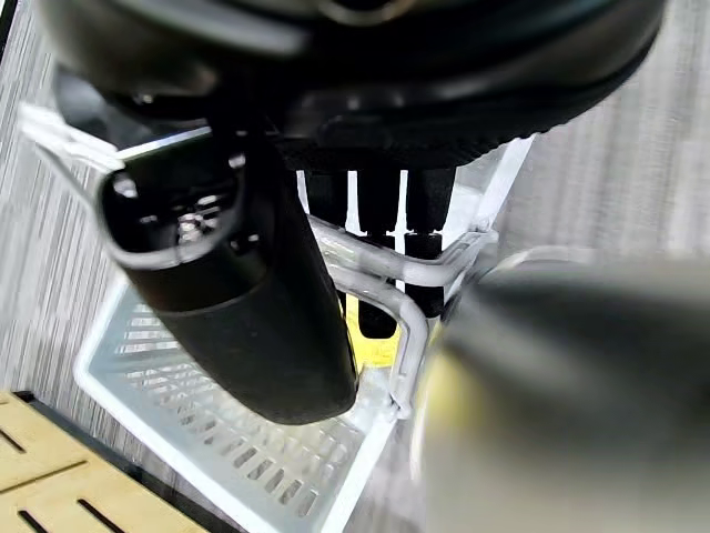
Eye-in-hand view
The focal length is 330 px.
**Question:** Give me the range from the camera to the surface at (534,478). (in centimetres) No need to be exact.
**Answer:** Looks like 10 cm.

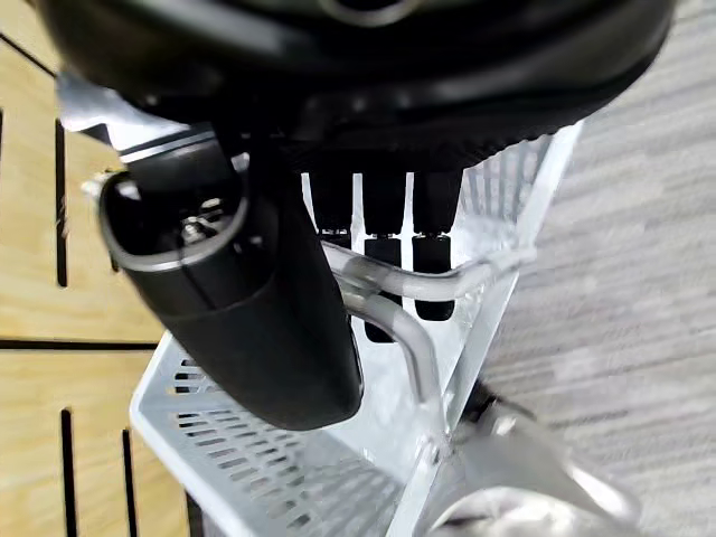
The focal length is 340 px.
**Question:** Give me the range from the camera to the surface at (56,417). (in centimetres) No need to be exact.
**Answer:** Looks like 41 cm.

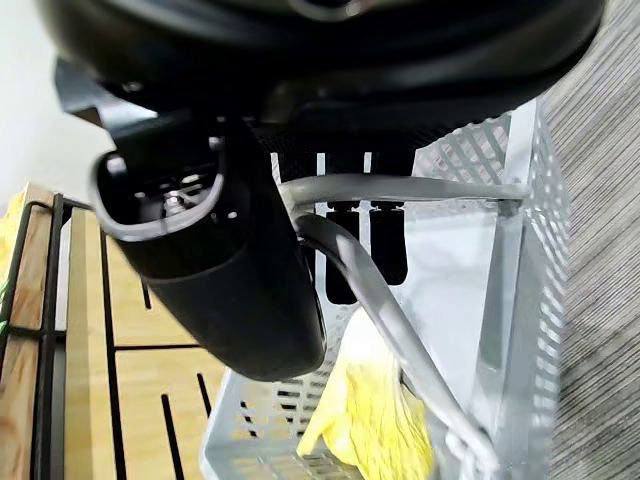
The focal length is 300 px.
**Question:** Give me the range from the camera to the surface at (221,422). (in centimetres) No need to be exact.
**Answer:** Looks like 30 cm.

